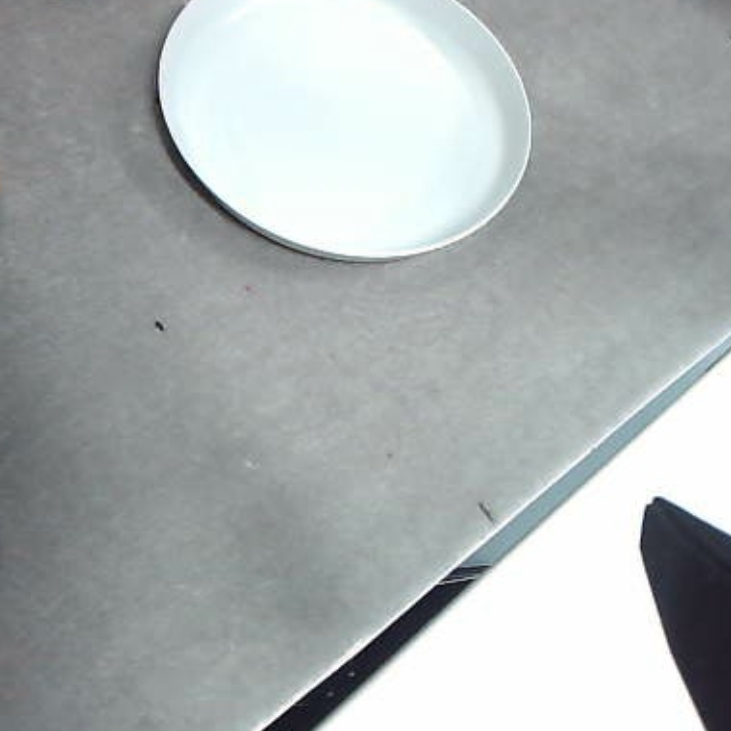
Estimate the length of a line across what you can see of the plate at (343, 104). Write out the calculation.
Physical size ≈ 18.6 cm
Edge pixels: (160, 62), (527, 154)
Apparent size = sqrt((527 - 160)^2 + (154 - 62)^2) = 378 px
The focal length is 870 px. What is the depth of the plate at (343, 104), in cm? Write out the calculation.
Distance from the camera = focal length * physical size / apparent size = 870 * 18.6 / 378 = 42.8 cm
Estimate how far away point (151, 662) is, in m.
0.315
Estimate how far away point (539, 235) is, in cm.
43.3
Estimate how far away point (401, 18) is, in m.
0.472
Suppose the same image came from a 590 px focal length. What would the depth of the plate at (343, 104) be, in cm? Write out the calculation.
Distance from the camera = focal length * physical size / apparent size = 590 * 18.6 / 378 = 29.0 cm
